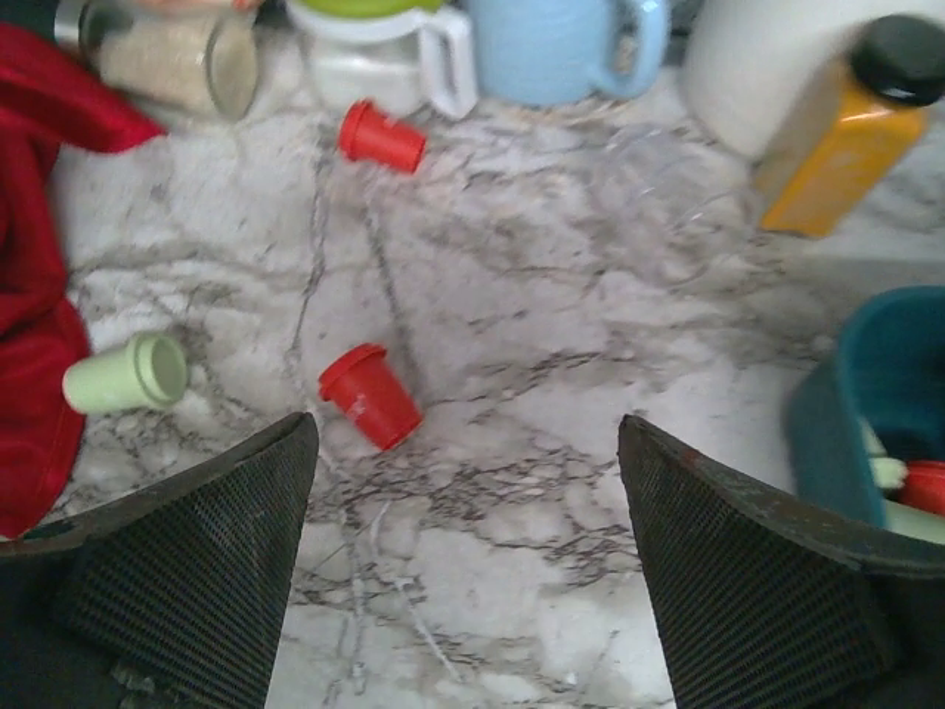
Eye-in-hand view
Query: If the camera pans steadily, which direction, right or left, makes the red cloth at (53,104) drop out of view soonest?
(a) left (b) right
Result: (b)
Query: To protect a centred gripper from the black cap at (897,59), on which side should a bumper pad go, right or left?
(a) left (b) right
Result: (b)
